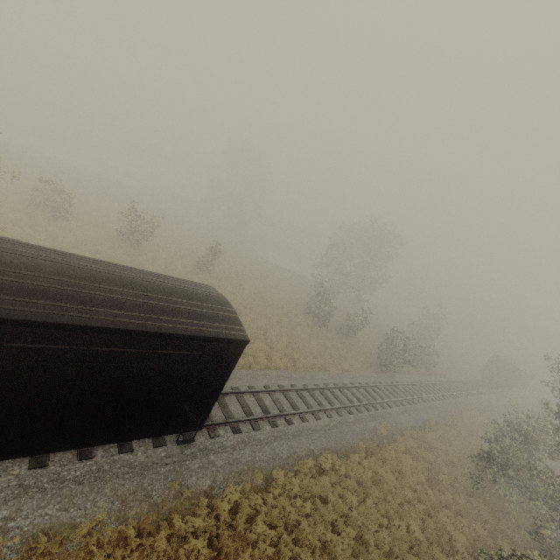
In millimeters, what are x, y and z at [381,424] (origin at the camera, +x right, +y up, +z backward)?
(6428, -9132, -17656)

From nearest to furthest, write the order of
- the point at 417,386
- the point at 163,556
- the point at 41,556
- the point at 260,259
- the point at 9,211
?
the point at 41,556, the point at 163,556, the point at 9,211, the point at 417,386, the point at 260,259

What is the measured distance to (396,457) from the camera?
16.0 m

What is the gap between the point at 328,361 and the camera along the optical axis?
21875mm

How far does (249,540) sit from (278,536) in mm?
1067

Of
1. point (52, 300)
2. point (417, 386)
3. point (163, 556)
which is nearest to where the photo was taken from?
point (52, 300)

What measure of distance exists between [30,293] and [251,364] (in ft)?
43.1

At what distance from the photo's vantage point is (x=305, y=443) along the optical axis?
509 inches

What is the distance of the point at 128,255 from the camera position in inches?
870

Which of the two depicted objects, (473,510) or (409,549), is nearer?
(409,549)

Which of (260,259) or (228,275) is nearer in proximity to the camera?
(228,275)

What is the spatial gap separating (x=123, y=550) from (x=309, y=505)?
20.0 feet

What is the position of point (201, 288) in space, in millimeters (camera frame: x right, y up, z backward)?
(-2729, -290, -9758)

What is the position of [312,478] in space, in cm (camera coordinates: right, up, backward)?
(140, -846, -1195)

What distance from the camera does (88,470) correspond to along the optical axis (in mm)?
7719

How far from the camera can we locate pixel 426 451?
1709 cm

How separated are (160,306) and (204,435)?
6.03 m

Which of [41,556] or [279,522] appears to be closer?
[41,556]

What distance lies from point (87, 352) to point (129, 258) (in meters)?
17.7

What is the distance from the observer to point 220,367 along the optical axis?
27.3 feet

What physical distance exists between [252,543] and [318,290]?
2527 cm

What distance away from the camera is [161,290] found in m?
7.98
